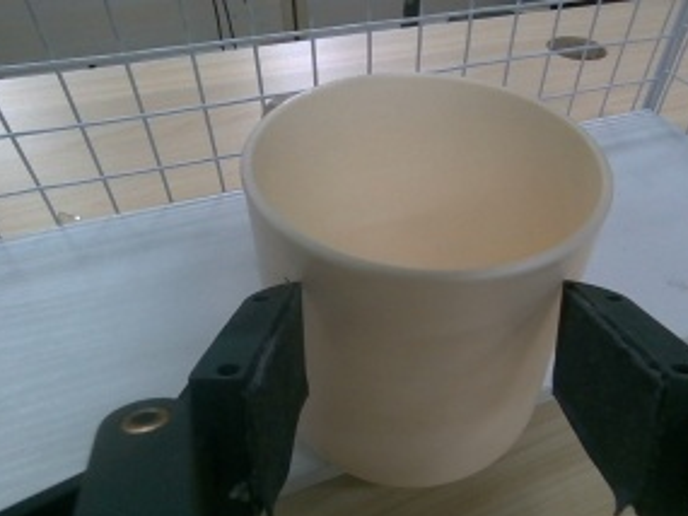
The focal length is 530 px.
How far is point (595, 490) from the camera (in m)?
0.173
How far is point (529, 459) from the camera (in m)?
0.181
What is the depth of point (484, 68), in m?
0.399
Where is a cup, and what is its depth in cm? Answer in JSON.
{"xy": [428, 186], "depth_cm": 18.8}
